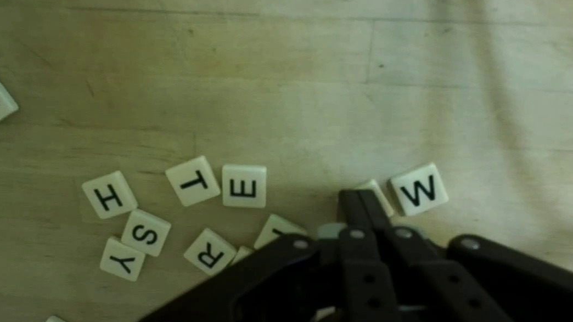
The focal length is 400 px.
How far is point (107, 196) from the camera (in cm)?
17.9
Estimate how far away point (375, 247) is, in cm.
11.9
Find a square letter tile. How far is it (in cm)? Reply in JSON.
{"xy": [192, 178], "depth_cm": 17.5}
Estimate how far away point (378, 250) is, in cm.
11.9
